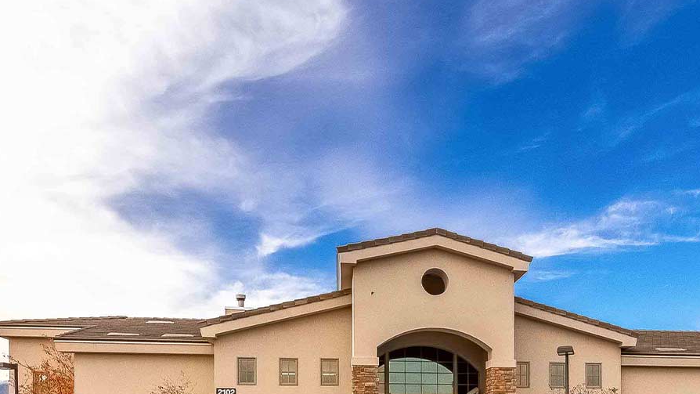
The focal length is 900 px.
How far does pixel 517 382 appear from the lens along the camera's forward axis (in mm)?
24101

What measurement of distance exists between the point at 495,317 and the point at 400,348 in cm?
287

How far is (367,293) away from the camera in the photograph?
23404 mm

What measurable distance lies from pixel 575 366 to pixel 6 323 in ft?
55.3

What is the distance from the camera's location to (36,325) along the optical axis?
27567 mm

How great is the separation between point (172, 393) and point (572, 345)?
1103 cm

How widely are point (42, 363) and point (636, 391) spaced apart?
17.4 meters

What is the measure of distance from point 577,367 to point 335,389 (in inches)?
266

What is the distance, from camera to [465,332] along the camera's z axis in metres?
23.3

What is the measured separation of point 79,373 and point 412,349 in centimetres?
905

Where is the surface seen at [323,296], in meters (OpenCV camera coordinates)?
(-0.70, 2.71, 24.26)

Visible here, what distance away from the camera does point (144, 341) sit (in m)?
24.7

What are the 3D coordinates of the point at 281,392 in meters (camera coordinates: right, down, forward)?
(-1.82, 5.26, 23.96)

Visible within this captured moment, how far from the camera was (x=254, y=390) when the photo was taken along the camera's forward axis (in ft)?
78.4

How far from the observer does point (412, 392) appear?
965 inches

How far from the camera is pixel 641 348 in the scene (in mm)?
25200

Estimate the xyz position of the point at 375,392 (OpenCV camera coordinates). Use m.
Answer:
(0.66, 5.07, 22.94)

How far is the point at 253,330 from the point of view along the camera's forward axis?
79.6 ft
